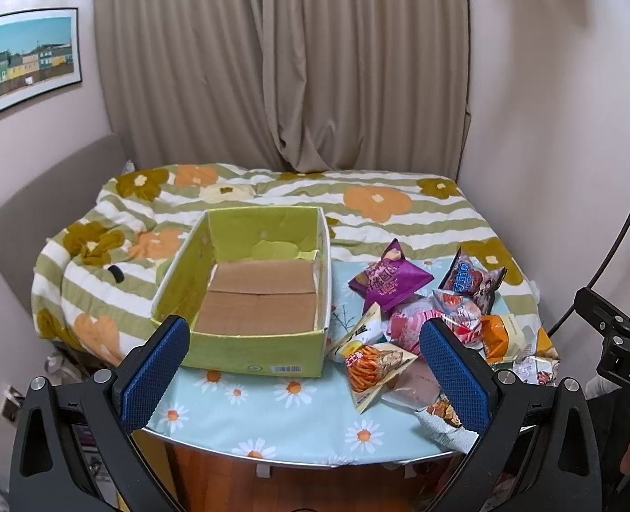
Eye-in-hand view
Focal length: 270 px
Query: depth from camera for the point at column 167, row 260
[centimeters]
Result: 89.9 centimeters, roughly.
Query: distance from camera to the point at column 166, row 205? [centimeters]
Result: The point at column 166, row 205 sits about 113.7 centimeters away.
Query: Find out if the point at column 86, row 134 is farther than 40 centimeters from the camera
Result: Yes.
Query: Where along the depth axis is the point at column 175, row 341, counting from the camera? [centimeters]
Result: The depth is 9.6 centimeters.
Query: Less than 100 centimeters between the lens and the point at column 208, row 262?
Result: Yes.
